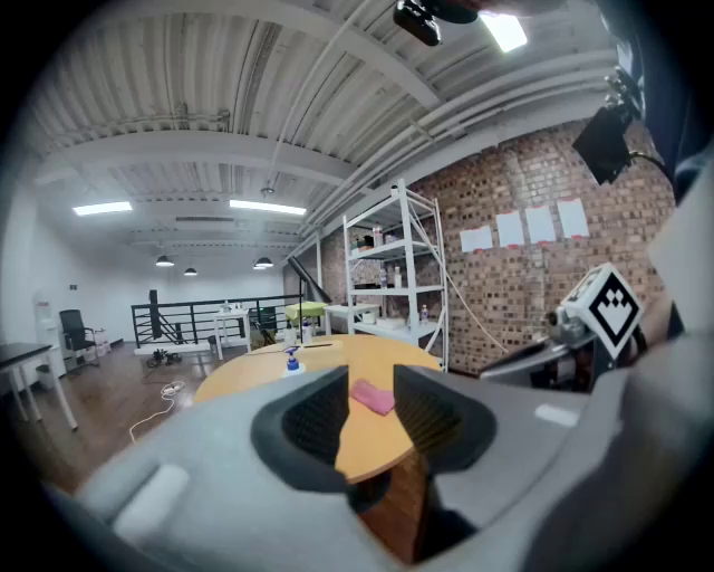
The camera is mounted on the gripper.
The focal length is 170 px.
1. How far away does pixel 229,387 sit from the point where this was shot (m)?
0.454
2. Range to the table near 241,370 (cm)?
58.8
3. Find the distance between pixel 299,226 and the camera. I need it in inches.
157.5
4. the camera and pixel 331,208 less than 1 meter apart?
nope
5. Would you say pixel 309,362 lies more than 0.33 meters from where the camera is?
yep
